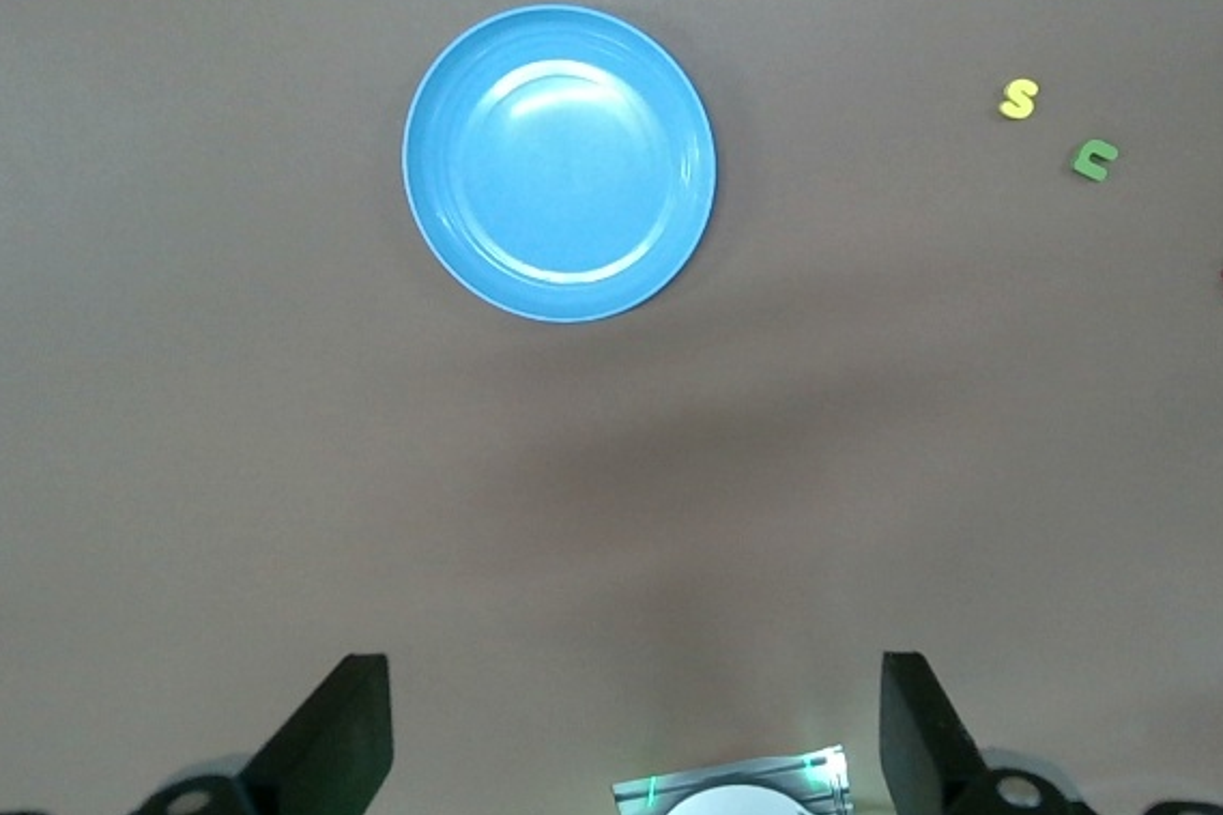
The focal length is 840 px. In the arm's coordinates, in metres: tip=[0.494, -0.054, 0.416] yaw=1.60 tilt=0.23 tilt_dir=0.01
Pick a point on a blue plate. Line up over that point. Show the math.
Blue plate: pixel (557, 151)
Where the gripper would land: (675, 260)
Offset right in the picture ≈ -0.075 m
Offset up in the picture ≈ 0.070 m
Picture right, in the arm's axes = (cos(yaw), sin(yaw)) = (cos(1.60), sin(1.60)) = (-0.029, 1.000)
Picture up, in the arm's axes = (-sin(yaw), cos(yaw)) = (-1.000, -0.029)
Move = offset right × picture right + offset up × picture up = -0.075 × (-0.029, 1.000) + 0.070 × (-1.000, -0.029) = (-0.068, -0.077) m
Target = tip + move = (0.494, -0.054) + (-0.068, -0.077) = (0.426, -0.131) m
Length of the move = √((-0.068)² + (-0.077)²) = 0.103 m
Lined up to begin with (within 0.02 m)? 0.103 ≥ 0.02, so no
